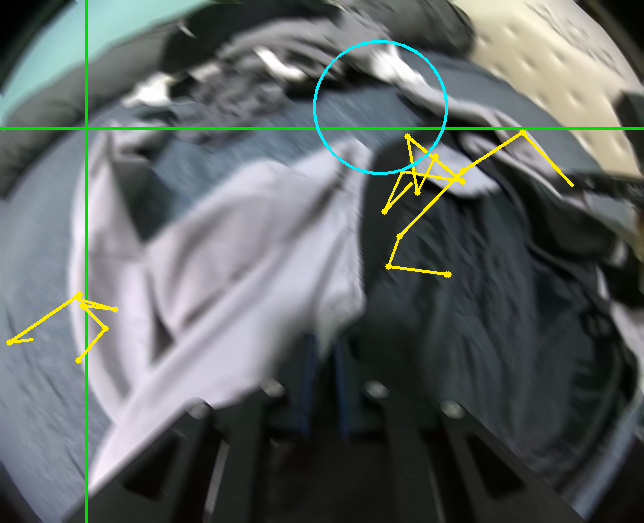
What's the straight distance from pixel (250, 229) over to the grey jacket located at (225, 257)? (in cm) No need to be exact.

The straight-line distance between pixel (250, 229) and the grey jacket located at (225, 257) is 2 cm.

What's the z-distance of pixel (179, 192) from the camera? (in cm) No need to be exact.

Measured from the camera, pixel (179, 192) is 20 cm away.

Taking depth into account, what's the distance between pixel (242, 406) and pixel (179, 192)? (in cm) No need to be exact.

The vector from pixel (242, 406) to pixel (179, 192) has a length of 21 cm.

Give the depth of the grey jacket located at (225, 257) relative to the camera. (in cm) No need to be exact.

The grey jacket located at (225, 257) is at a depth of 12 cm.

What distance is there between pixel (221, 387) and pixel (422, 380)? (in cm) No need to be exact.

A straight line from pixel (221, 387) to pixel (422, 380) would be 11 cm long.

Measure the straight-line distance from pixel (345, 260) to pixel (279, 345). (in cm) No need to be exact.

Pixel (345, 260) and pixel (279, 345) are 6 cm apart.

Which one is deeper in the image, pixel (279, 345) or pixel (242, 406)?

Between pixel (242, 406) and pixel (279, 345), the greater distance from the camera belongs to pixel (279, 345).

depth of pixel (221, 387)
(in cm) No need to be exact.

Relative to the camera, pixel (221, 387) sits at a depth of 10 cm.

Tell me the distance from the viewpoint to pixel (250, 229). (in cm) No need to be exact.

Pixel (250, 229) has a depth from the camera of 12 cm.

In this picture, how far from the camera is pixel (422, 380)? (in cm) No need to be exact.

From the viewpoint of this photo, pixel (422, 380) is 14 cm away.

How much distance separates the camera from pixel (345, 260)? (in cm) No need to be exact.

From the lens, pixel (345, 260) is about 14 cm away.

